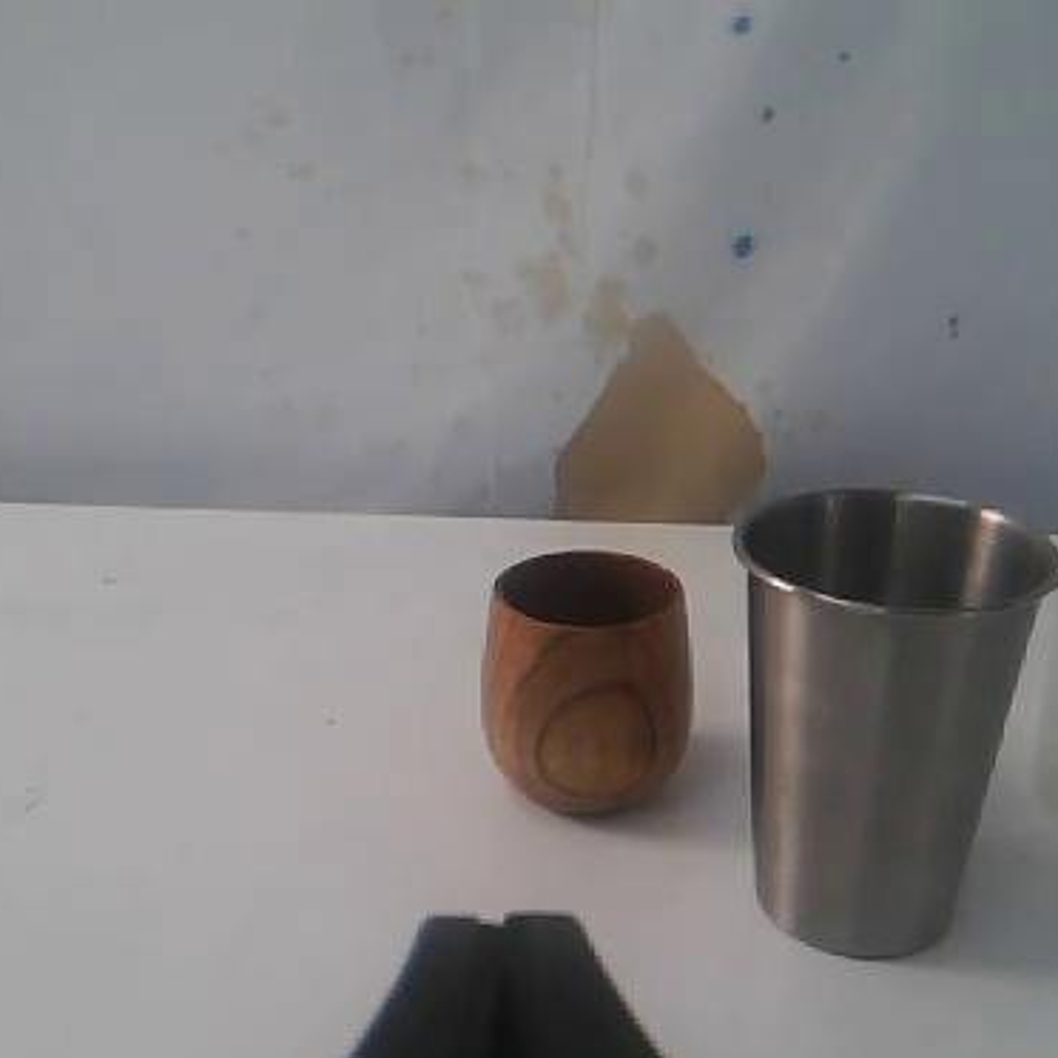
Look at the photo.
Question: If the tumbler at <897, 712> were knocked directly away from the wooden cup at <590, 684>, would it slide toward the right or left edge of the picture?
Answer: Right.

Question: Dragging the mouse pointer from the tumbler at <897, 712> to the wooden cup at <590, 684> in this image, which way would it move, right or left?
Answer: Left.

